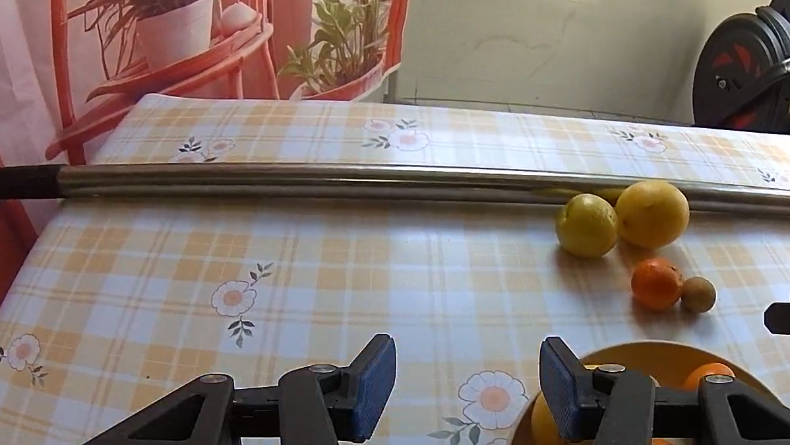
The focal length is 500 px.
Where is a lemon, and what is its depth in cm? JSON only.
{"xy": [585, 226], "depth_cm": 34.1}
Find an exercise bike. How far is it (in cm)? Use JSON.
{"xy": [758, 76], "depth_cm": 107.3}
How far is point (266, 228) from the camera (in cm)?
34.4
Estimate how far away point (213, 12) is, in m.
0.615
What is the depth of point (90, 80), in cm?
46.7
